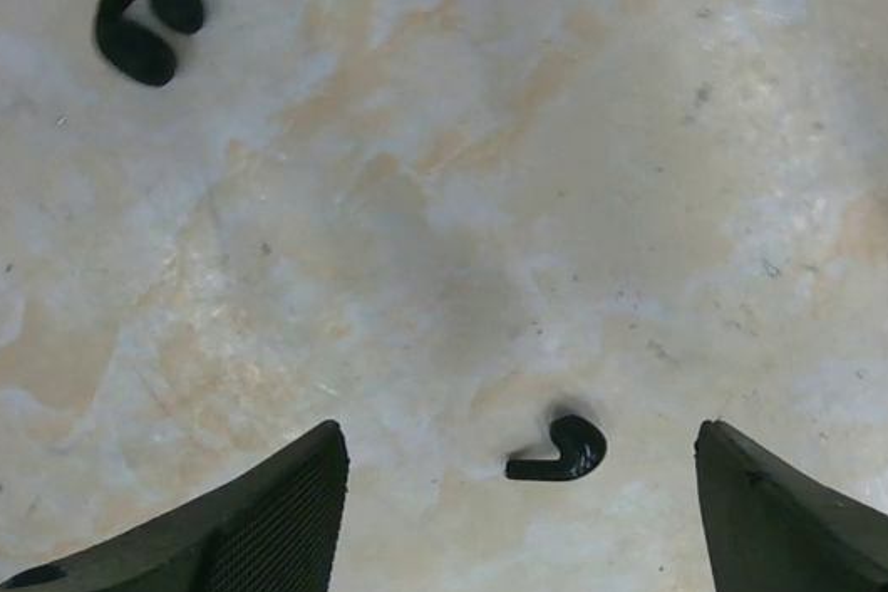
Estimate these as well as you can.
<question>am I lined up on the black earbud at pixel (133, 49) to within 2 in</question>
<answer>no</answer>
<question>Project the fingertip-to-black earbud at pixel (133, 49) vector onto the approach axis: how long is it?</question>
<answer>3.0 in</answer>
